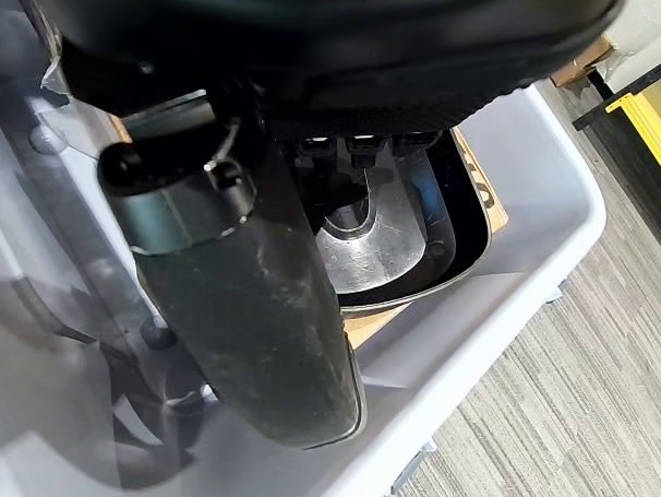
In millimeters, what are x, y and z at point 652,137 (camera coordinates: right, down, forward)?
(1129, -390, 1157)

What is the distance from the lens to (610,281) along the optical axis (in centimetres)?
103.5

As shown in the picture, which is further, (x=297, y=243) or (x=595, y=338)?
(x=595, y=338)

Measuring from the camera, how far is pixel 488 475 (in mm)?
655

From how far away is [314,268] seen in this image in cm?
7.1

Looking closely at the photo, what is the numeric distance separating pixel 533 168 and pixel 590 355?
0.870 m

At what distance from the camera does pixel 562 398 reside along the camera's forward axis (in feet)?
2.640

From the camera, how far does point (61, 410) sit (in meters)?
0.137

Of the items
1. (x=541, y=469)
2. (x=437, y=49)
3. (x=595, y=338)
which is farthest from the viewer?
(x=595, y=338)

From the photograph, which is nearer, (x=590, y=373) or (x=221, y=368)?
(x=221, y=368)

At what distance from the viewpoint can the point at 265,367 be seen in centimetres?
7.4

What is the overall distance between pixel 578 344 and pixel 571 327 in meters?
0.048

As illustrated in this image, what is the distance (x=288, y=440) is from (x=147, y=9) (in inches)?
3.92

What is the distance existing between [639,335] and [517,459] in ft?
2.108

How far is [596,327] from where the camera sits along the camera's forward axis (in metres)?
0.937

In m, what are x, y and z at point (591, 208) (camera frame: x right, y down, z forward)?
(0.216, -0.033, 0.275)

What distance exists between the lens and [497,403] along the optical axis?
0.731 meters

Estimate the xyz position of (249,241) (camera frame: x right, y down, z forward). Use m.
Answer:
(-0.014, -0.001, 0.056)

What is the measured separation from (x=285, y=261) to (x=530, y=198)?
0.307 metres

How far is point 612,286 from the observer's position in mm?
1030

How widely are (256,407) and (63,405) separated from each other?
0.372 feet

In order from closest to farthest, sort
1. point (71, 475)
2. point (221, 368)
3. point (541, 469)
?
point (221, 368) < point (71, 475) < point (541, 469)

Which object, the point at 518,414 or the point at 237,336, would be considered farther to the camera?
the point at 518,414
